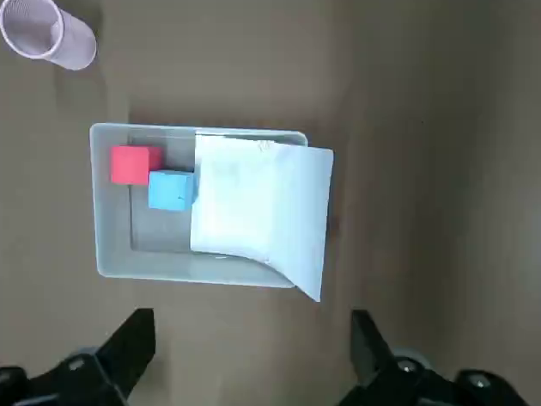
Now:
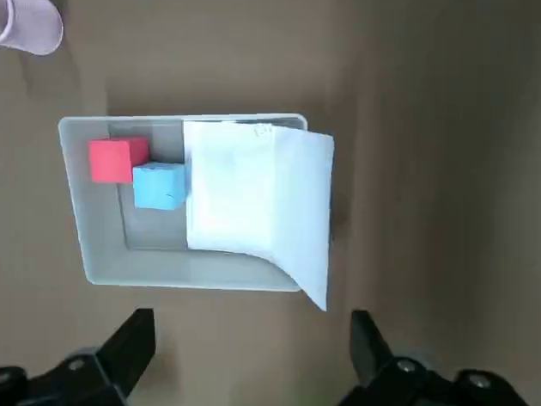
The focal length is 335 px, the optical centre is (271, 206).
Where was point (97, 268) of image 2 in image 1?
[108, 262]
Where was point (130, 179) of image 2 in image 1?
[147, 182]
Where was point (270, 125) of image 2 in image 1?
[273, 142]
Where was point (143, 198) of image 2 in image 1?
[156, 199]
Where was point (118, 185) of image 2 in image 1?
[130, 188]
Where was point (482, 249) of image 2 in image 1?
[452, 259]
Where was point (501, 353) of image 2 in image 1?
[469, 357]
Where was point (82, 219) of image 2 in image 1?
[100, 215]
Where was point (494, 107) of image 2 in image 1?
[461, 137]
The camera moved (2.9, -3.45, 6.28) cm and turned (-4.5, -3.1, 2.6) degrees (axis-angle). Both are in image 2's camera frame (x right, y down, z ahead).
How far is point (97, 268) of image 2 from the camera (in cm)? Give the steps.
Match in image 1: (108, 262)
Lens distortion: small
Without the rotation = (108, 262) rotated by (4.5, 3.1, -2.6) degrees = (133, 241)
Parallax in x = 133 - 97 = 36 px
Pixels from centre = 133 - 271 = -138 px
Depth = (focal length * move right - pixels from centre * move ahead) / parallax = (335 * 2.9 - (-138) * 6.28) / 36 = (971.5 - (-866.64)) / 36 = 1838.14 / 36 = 51.1 cm
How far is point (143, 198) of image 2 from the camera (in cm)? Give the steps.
Match in image 1: (156, 199)
Lens distortion: small
Without the rotation = (156, 199) rotated by (4.5, 3.1, -2.6) degrees = (175, 178)
Parallax in x = 175 - 143 = 32 px
Pixels from centre = 175 - 271 = -96 px
Depth = (focal length * move right - pixels from centre * move ahead) / parallax = (335 * 2.9 - (-96) * 6.28) / 32 = (971.5 - (-602.88)) / 32 = 1574.38 / 32 = 49.2 cm
